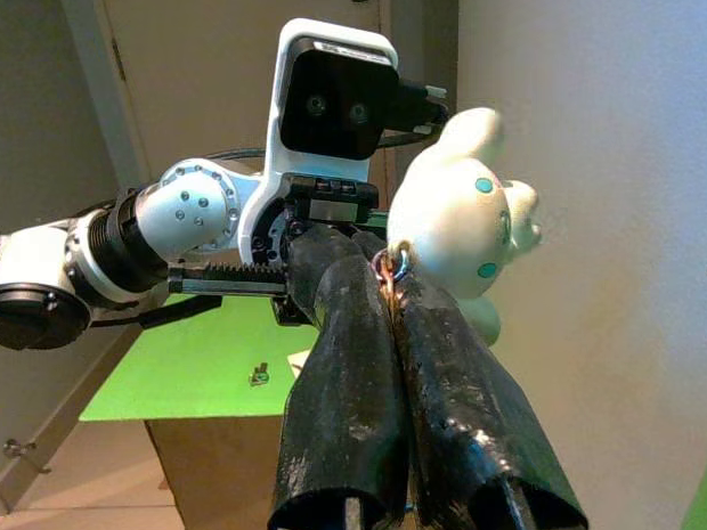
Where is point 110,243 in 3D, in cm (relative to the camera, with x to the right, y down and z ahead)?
(-14.4, -1.3, 26.9)

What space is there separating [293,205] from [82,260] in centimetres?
17.3

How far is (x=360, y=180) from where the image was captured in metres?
0.190

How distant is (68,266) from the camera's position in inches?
10.80

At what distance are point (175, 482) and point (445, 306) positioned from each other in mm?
869

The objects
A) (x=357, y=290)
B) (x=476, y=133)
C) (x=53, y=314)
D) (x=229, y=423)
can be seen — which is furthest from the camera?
(x=229, y=423)

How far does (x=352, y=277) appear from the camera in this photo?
0.275 ft

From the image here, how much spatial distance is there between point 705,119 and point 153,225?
291mm

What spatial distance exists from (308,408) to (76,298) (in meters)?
0.276

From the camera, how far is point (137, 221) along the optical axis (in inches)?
10.40

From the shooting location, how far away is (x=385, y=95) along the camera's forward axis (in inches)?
6.69

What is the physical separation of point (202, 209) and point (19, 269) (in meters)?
0.115

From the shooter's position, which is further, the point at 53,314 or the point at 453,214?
the point at 53,314

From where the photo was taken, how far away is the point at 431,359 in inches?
2.56

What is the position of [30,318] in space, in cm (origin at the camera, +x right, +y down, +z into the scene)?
(-19.0, 3.1, 26.8)

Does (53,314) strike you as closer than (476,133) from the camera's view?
No

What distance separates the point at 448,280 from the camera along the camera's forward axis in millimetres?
103

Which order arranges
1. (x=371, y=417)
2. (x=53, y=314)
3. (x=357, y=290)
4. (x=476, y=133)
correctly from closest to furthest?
(x=371, y=417), (x=357, y=290), (x=476, y=133), (x=53, y=314)

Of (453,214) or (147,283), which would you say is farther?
(147,283)

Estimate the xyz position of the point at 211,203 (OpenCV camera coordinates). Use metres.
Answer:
(-0.079, -0.035, 0.256)

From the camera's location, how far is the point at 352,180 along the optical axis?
0.179m

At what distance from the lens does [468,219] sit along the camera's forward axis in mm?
102

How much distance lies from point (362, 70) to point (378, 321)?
119mm
